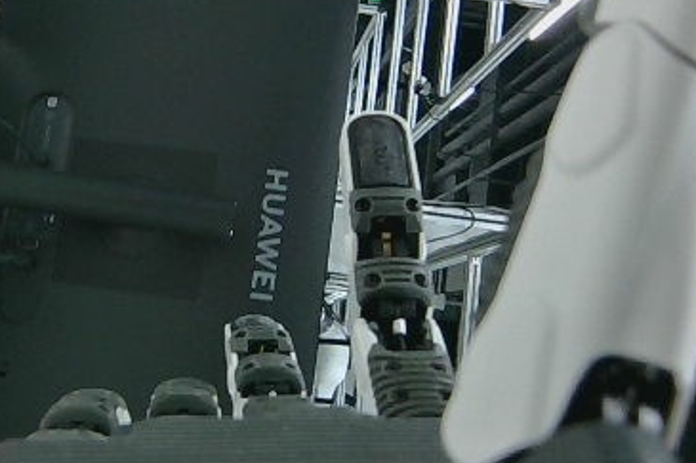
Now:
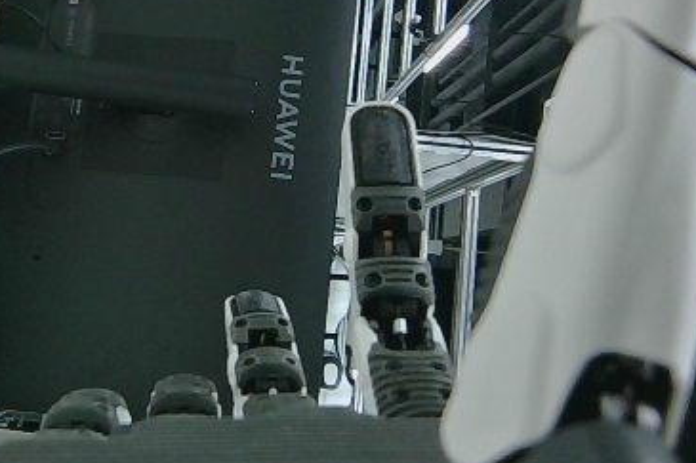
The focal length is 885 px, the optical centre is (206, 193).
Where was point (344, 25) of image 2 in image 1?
[332, 133]
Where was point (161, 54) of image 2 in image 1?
[140, 163]
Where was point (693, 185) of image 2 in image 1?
moved
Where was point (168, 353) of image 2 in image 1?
out of view
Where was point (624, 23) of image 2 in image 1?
moved
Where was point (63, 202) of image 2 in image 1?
[32, 316]
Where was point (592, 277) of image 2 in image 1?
moved
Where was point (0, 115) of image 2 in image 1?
out of view
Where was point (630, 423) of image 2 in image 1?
on the gripper
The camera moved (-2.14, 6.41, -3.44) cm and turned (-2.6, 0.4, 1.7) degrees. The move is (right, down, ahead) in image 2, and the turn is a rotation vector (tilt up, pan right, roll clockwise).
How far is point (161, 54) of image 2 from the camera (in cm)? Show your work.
Match in image 1: (140, 163)
Lens distortion: small
Without the rotation = (140, 163) rotated by (2.6, -0.4, -1.7) degrees = (132, 125)
Shift in y = 125 − 54 = 71 px
Pixels from centre = 125 − 193 = -68 px
Depth = (focal length × move down − pixels from centre × move ahead) ÷ shift = (885 × 6.41 − (-68) × (-3.44)) ÷ 71 = (5672.85 − 233.92) ÷ 71 = 5438.93 ÷ 71 = 76.6 cm
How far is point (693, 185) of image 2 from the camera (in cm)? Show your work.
Match in image 1: it moved, so can't triangulate
Depth by eye ≈ 8.2 cm
